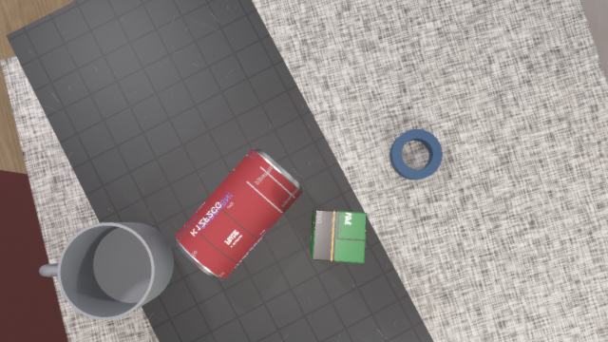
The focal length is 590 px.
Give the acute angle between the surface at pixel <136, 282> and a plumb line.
90°
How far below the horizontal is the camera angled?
86°
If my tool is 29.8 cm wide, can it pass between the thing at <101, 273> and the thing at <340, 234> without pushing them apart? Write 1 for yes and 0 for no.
0
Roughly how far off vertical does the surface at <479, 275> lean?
90°
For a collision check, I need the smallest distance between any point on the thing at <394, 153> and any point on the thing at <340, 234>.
6.2 cm
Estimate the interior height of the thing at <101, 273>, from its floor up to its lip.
8.2 cm
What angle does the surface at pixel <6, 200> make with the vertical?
0°
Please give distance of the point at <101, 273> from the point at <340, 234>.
26.9 cm
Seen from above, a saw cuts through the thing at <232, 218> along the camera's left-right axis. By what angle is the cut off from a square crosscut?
37°
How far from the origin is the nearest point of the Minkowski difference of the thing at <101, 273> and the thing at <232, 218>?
1.4 cm
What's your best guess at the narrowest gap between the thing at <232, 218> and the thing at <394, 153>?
9.8 cm
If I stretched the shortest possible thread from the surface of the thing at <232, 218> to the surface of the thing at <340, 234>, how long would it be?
2.0 cm
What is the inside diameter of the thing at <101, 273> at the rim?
8.1 cm
